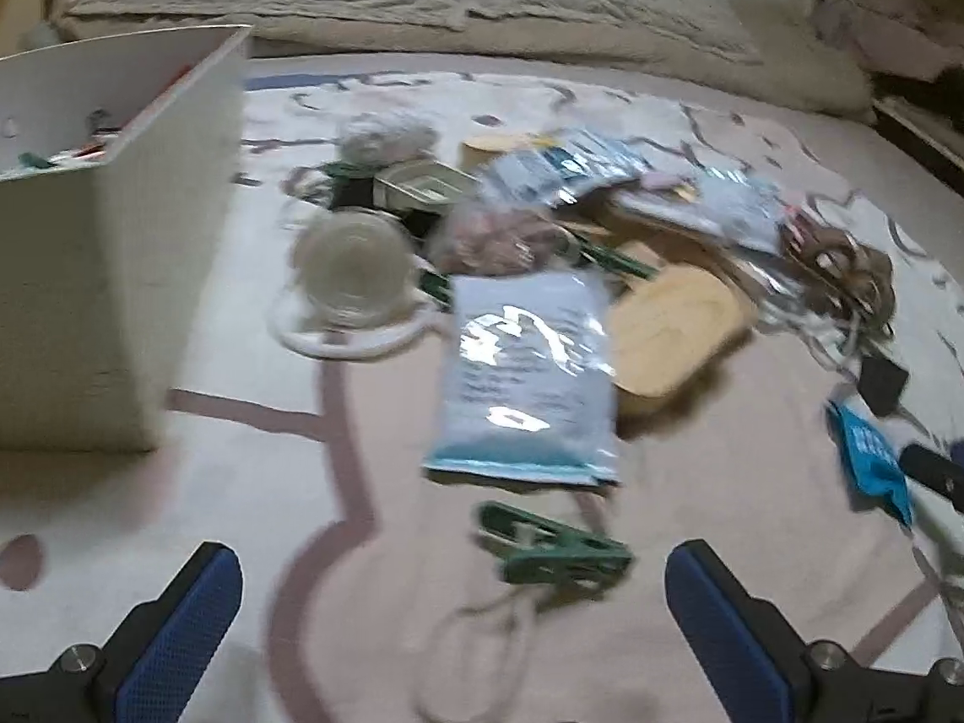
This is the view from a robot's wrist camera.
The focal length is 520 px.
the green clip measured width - 2 cm
